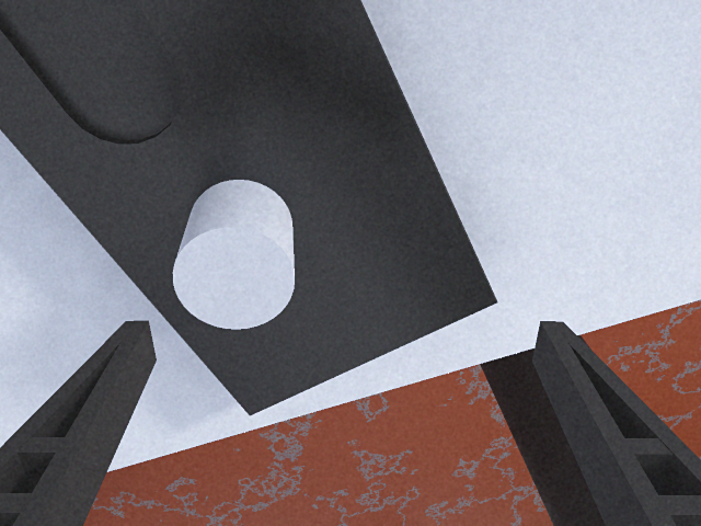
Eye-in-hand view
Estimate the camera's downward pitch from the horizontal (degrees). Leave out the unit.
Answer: 59
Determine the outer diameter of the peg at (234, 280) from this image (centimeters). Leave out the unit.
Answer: 2.8
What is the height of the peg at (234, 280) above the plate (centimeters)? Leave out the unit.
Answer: 2.8
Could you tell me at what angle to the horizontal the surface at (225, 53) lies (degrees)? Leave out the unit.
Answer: 0
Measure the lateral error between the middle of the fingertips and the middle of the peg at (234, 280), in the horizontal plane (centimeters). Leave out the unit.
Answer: 2.4
